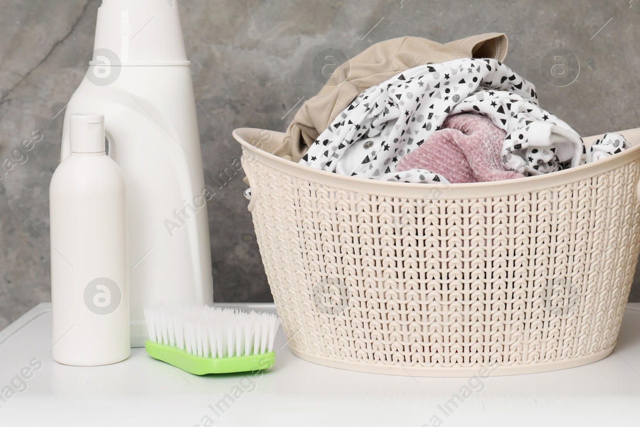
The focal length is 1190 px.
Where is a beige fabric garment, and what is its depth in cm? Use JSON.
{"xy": [376, 75], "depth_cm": 111.2}
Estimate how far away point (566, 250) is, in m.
0.99
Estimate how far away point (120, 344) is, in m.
1.06
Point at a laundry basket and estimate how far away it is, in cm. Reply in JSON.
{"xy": [449, 263], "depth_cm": 97.9}
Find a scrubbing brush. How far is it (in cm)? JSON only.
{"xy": [211, 339], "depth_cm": 102.1}
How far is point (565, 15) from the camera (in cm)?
135.4
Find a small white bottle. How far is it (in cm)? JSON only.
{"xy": [89, 252], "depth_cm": 103.7}
